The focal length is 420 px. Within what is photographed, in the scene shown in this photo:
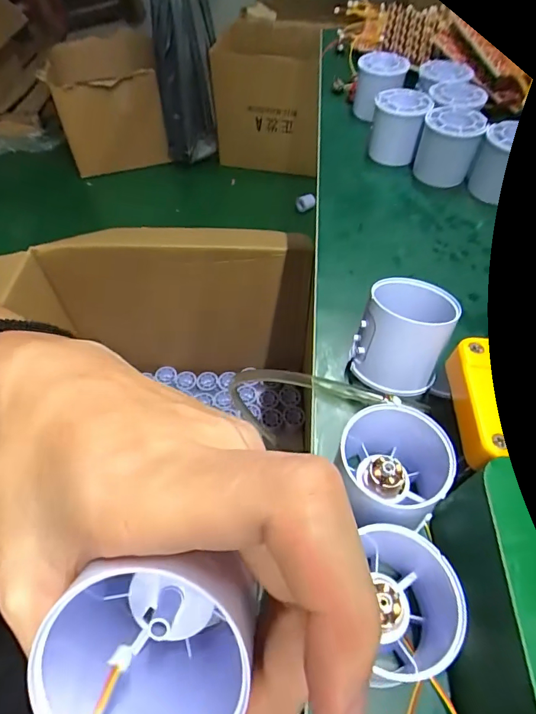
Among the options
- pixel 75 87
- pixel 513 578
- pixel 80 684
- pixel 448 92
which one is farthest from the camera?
pixel 75 87

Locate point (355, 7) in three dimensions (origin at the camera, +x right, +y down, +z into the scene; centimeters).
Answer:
(12.1, -48.2, 57.4)

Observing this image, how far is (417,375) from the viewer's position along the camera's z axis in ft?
0.806

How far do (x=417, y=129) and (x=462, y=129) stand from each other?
0.147ft

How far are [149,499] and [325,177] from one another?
0.403 meters

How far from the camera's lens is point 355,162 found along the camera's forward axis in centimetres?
44.2

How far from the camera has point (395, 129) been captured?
1.350 ft

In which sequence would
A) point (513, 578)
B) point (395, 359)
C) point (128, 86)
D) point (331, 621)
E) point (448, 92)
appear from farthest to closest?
point (128, 86) → point (448, 92) → point (395, 359) → point (513, 578) → point (331, 621)

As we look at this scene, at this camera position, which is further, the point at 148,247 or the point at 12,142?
the point at 12,142

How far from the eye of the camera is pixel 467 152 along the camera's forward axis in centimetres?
38.7

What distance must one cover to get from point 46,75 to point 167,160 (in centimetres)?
56.6

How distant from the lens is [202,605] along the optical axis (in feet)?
0.411

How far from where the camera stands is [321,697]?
0.246 feet

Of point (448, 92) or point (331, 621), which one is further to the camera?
point (448, 92)

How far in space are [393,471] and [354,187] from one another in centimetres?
31.2

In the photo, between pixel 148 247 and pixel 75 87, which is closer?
pixel 148 247

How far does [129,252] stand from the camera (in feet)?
2.724

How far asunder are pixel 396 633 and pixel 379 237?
0.978 ft

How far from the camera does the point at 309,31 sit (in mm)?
1769

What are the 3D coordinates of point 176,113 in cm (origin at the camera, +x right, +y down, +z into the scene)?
(-37.2, -98.7, 168.2)

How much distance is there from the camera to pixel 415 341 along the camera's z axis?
23.4 cm

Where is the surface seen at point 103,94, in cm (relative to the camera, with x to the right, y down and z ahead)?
(-63.7, -101.7, 161.3)

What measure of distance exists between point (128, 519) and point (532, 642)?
137mm
